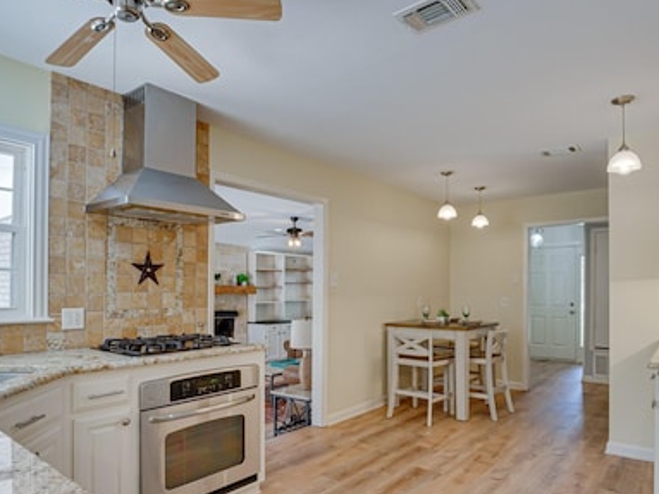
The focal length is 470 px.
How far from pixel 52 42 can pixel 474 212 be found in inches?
200

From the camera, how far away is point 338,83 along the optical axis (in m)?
2.76

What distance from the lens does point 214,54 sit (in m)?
2.43

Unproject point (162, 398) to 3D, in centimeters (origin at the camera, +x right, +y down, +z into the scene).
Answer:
(-83, 76, 227)

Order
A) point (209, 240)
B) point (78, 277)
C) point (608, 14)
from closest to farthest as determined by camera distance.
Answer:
1. point (608, 14)
2. point (78, 277)
3. point (209, 240)

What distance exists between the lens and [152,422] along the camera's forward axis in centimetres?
222

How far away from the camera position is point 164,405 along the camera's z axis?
228 cm

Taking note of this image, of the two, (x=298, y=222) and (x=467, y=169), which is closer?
(x=467, y=169)

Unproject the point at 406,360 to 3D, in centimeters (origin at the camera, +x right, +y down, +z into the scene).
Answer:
(74, 110, 444)

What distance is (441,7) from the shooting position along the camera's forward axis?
2036 mm

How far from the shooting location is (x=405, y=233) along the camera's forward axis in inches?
214

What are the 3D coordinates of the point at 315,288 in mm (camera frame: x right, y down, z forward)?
(-128, 391, 4279)

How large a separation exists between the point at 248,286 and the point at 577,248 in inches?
209

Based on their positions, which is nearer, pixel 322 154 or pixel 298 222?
pixel 322 154

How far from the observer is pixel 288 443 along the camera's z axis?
365cm

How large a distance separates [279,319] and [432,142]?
5.96 meters

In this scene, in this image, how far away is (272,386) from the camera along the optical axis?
177 inches

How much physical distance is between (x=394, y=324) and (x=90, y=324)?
2.97 metres

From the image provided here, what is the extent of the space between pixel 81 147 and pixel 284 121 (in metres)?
1.29

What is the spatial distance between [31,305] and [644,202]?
160 inches

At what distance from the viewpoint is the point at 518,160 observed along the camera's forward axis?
4.24 metres

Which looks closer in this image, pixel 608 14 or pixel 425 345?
pixel 608 14

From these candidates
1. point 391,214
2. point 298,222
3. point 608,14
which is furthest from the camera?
point 298,222
